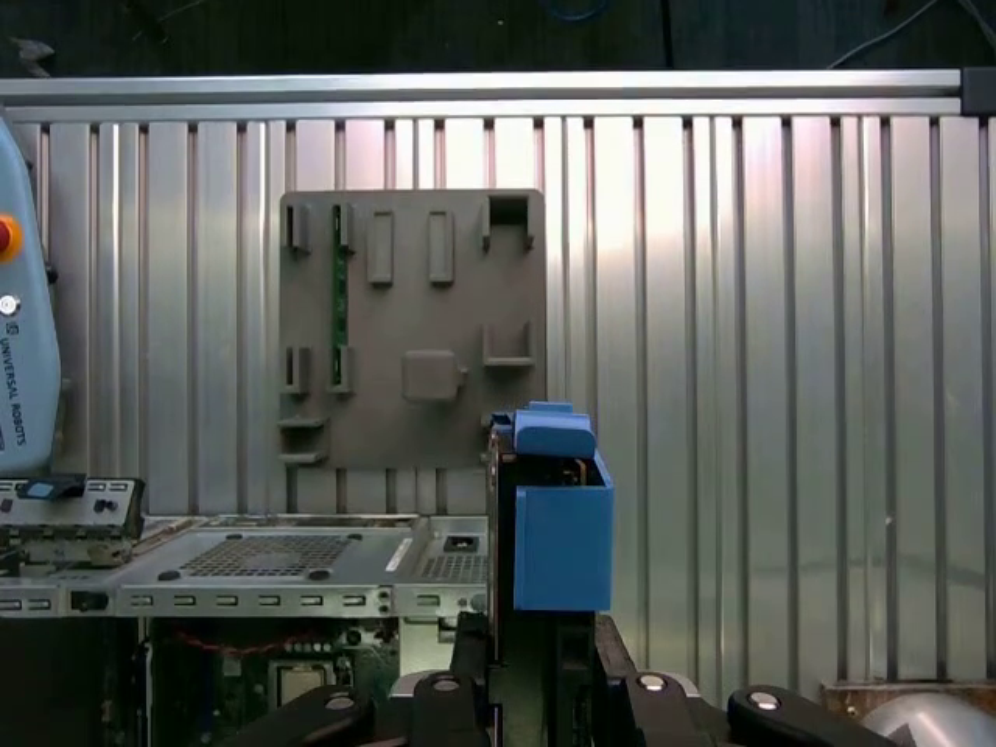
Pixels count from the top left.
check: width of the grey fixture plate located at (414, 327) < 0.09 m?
No.

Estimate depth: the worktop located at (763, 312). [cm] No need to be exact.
49 cm.

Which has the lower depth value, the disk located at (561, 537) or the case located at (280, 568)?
The disk.

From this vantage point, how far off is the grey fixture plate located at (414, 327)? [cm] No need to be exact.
48 cm.

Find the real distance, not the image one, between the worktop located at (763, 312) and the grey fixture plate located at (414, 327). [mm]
276 mm.

